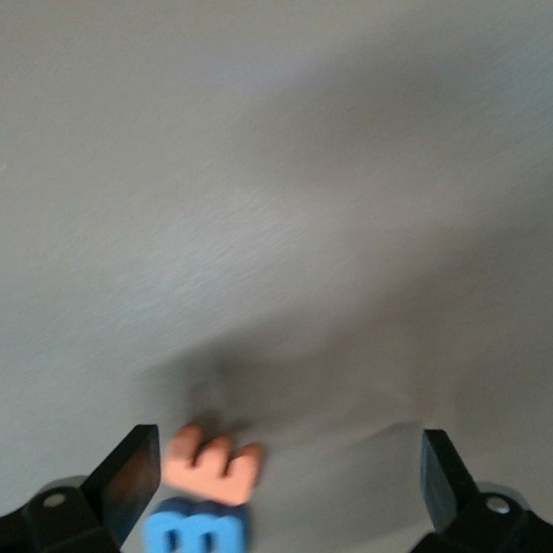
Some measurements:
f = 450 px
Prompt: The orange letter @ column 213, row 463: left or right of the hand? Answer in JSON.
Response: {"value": "left"}

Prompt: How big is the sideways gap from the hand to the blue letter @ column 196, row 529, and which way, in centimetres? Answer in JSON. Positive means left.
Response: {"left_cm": 3.5}

